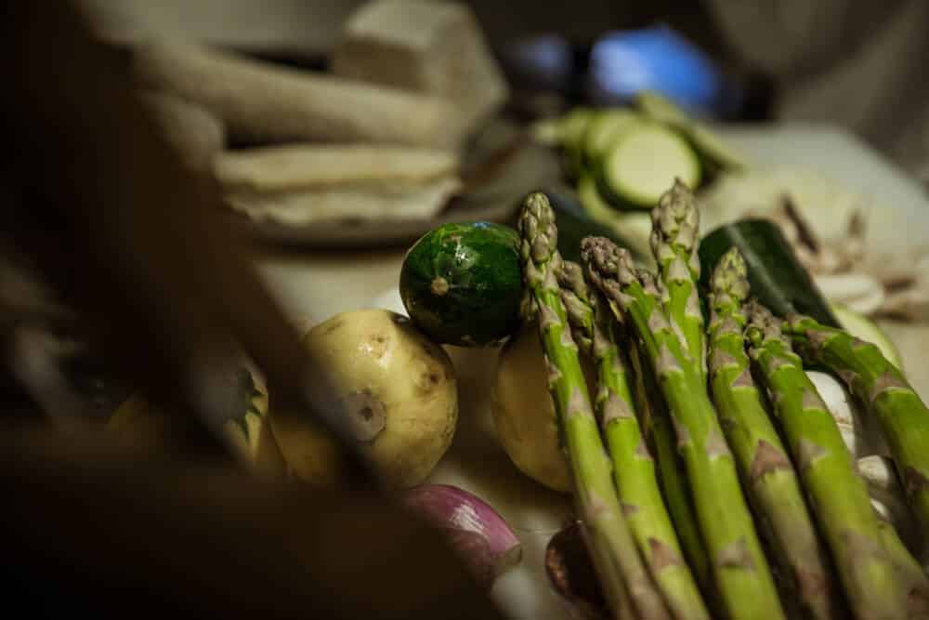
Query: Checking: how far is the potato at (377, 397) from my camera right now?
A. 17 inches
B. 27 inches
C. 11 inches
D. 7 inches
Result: A. 17 inches
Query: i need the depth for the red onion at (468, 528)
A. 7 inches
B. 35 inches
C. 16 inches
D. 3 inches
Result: C. 16 inches
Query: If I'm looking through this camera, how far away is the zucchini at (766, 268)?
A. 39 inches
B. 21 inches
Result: B. 21 inches
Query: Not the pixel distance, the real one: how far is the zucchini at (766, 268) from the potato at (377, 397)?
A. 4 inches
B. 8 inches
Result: B. 8 inches
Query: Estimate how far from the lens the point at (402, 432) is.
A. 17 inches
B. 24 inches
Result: A. 17 inches
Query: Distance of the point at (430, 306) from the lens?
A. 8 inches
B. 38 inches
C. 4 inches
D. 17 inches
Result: D. 17 inches
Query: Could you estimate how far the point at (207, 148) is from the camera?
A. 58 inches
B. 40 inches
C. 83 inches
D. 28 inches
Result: D. 28 inches
